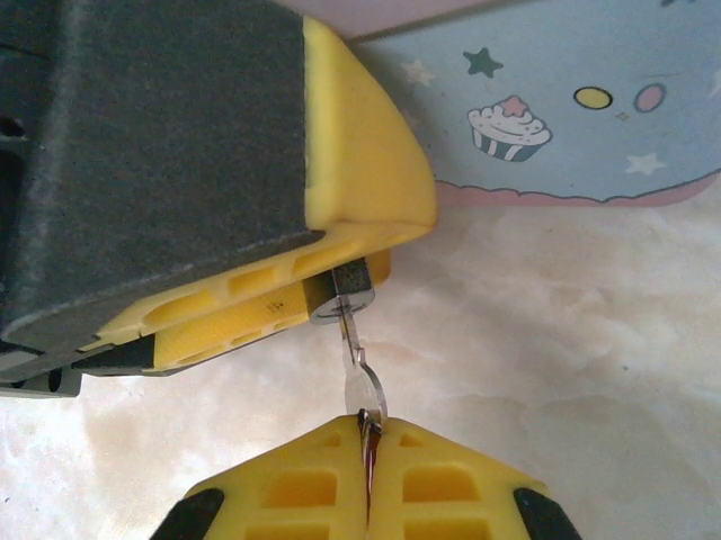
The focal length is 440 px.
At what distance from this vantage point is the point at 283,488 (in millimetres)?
72

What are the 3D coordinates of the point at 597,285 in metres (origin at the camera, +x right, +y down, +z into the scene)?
(0.074, 0.003, 0.138)

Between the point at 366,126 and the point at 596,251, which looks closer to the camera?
the point at 366,126

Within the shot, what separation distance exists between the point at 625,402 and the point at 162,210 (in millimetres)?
128

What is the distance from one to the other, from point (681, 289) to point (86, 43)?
156mm

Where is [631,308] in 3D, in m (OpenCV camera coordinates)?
(0.082, 0.010, 0.133)

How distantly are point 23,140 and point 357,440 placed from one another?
0.234 ft

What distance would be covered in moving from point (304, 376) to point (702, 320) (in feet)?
0.41

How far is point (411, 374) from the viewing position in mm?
145

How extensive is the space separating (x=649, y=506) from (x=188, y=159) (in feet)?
0.44

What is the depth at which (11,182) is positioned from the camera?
0.07 m

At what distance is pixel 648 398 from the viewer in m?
0.12

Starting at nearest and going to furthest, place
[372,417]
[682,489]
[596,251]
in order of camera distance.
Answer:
1. [372,417]
2. [682,489]
3. [596,251]

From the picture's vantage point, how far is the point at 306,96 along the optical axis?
77 millimetres

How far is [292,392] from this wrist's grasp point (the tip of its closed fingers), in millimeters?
66

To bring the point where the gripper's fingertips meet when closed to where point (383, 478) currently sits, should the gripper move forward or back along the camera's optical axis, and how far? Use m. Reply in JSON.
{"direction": "back", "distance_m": 0.026}

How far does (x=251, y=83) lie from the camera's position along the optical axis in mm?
73

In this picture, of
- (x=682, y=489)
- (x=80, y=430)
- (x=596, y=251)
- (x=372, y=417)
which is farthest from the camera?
(x=80, y=430)

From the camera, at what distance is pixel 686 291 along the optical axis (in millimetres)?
130

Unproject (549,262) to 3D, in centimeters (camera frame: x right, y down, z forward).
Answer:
(6.2, -0.4, 14.5)

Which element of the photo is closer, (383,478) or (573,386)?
(383,478)

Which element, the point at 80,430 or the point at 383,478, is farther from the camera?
the point at 80,430

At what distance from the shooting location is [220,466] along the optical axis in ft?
0.50

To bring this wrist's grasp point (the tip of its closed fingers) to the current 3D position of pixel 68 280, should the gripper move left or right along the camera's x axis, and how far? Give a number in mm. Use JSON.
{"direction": "left", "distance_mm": 40}

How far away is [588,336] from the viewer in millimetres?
133

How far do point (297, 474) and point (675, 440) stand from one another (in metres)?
0.10

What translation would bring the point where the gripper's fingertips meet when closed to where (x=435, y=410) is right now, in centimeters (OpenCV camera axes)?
(2.3, 0.7, 4.5)
